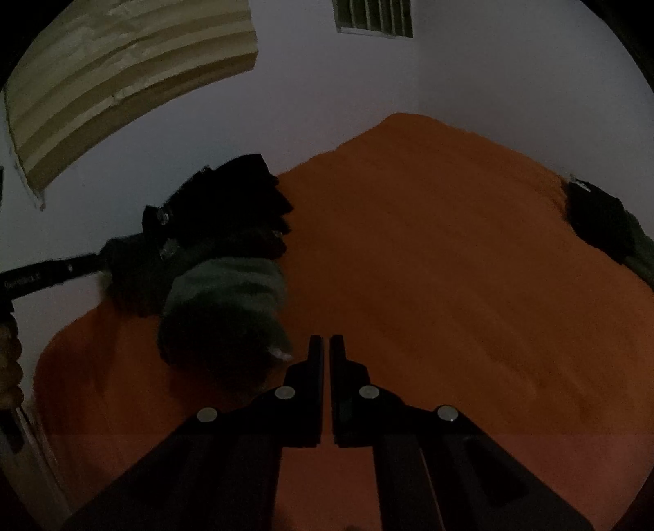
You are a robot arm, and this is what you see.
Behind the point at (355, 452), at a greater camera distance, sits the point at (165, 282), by 14.4 centimeters.
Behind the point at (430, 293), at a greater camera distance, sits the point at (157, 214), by 6.3 centimeters.
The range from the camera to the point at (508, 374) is 29.8 centimeters.
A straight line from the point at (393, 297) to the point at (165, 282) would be 43.2 centimeters long.
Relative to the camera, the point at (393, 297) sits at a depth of 42.4 centimeters.
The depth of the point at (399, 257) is 47.6 centimeters.
